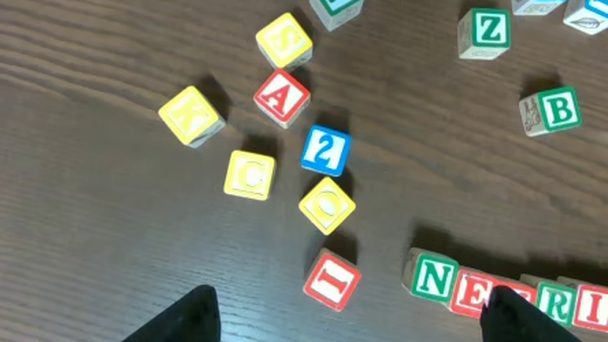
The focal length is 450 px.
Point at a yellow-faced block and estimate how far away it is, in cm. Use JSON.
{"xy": [327, 207], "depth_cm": 30.7}
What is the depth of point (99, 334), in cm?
31.4
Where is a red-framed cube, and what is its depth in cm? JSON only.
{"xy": [282, 97], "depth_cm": 30.9}
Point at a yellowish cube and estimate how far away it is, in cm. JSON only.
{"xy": [195, 121], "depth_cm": 30.2}
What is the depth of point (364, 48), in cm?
34.9
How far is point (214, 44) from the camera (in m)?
0.338
